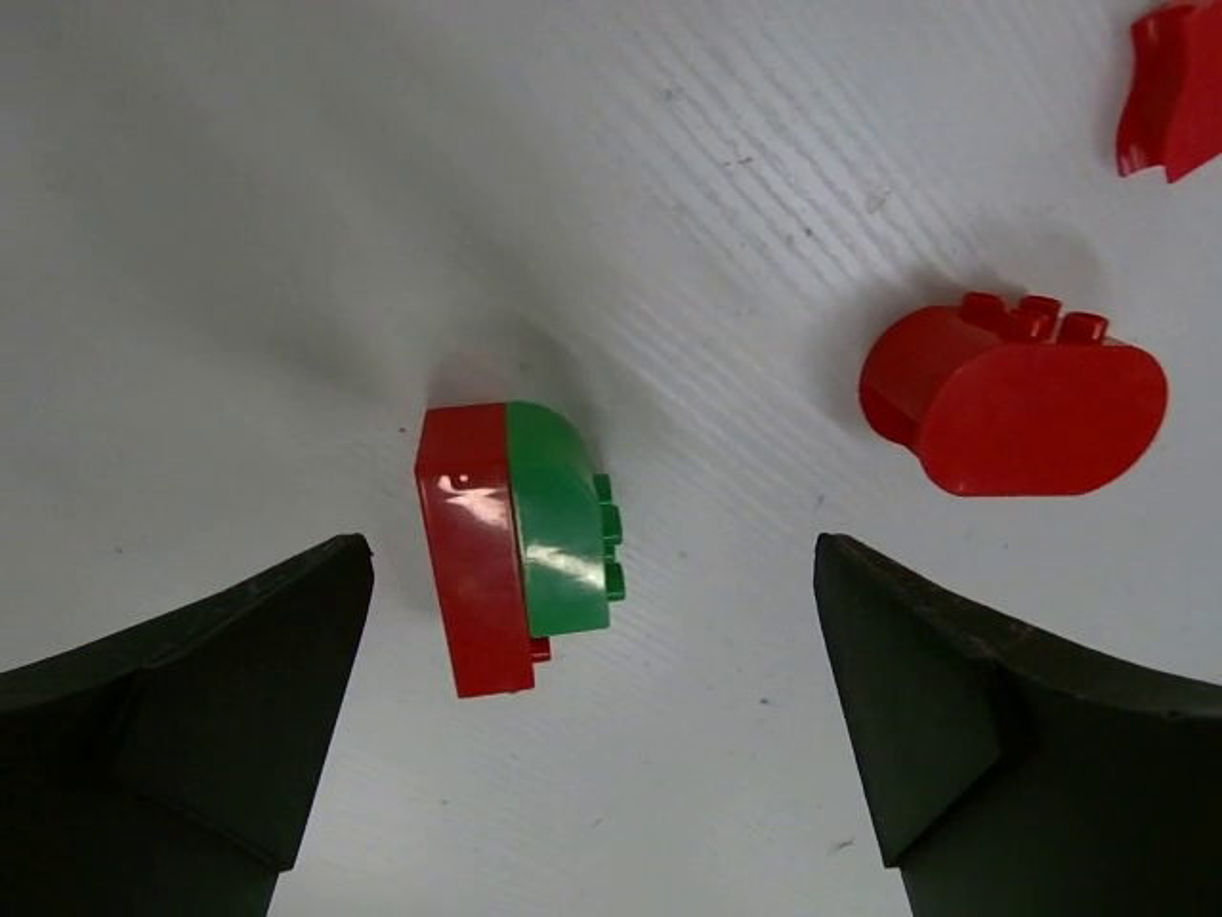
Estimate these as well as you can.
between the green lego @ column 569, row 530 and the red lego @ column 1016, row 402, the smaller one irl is the green lego.
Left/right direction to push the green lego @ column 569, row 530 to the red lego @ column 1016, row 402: right.
